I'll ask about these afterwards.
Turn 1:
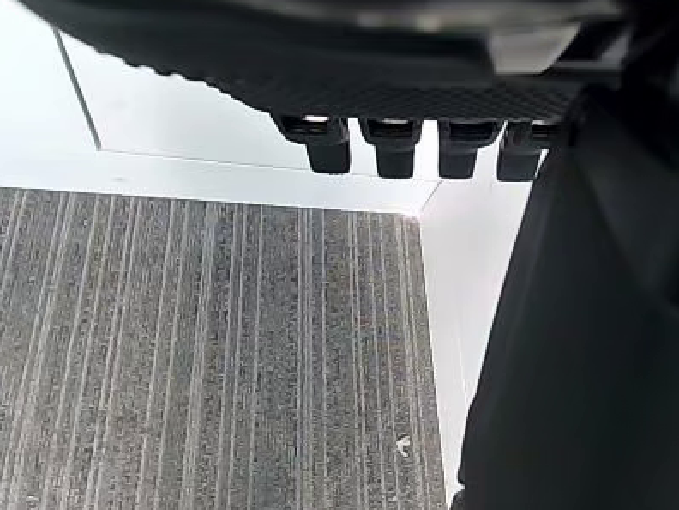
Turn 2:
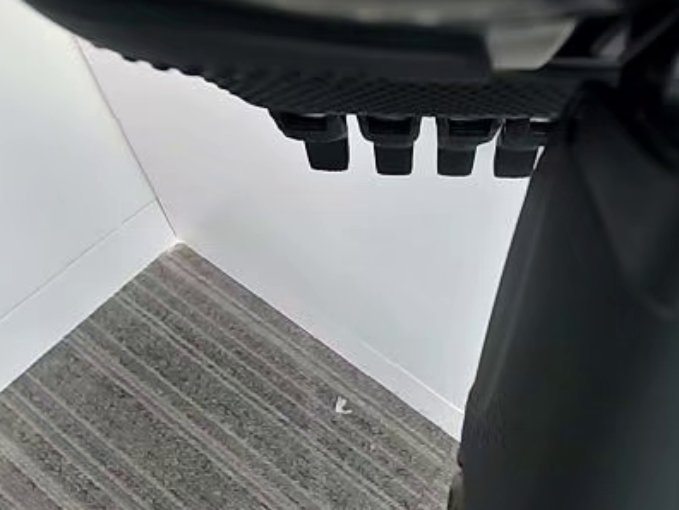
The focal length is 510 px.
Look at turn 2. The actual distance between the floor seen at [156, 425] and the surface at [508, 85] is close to 631 millimetres.
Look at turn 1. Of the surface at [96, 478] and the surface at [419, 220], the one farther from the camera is the surface at [419, 220].
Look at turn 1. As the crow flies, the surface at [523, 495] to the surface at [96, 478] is 596 millimetres.
